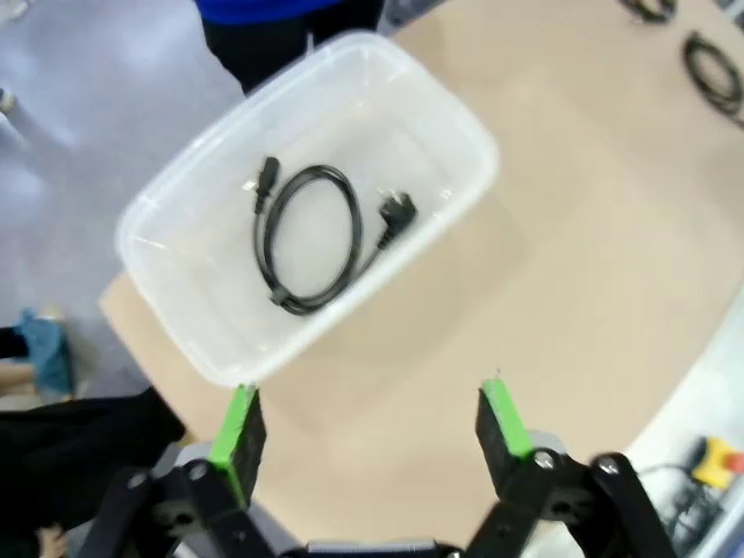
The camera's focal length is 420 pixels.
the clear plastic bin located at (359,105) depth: 45.7 centimetres
